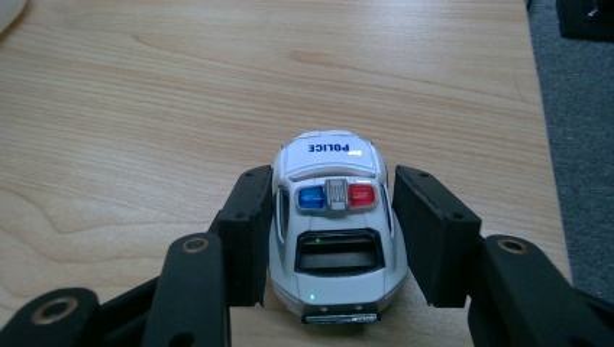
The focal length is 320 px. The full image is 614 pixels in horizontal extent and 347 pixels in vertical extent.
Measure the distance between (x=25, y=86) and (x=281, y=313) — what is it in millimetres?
175

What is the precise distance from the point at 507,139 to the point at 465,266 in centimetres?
8.6

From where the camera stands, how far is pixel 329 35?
0.166 meters

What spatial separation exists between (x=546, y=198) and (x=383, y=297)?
0.291 ft

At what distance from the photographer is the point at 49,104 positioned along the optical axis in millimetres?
155

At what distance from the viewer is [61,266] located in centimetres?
11.8

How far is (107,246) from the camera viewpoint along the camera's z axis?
121mm

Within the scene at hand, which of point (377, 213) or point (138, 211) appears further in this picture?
point (138, 211)

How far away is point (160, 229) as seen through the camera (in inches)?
4.83

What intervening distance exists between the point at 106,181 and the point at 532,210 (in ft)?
0.563

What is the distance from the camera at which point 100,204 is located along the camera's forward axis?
12.9cm

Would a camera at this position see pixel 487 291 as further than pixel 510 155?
No

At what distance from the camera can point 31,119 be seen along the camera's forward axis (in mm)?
152

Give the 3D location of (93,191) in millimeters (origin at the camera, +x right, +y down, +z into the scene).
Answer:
(-90, 7, 132)

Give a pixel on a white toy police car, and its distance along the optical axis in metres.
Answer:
[329,164], 0.089 metres

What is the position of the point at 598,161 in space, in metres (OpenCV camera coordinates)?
(0.740, -0.033, 0.788)

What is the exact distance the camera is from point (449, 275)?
71mm

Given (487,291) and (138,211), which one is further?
(138,211)
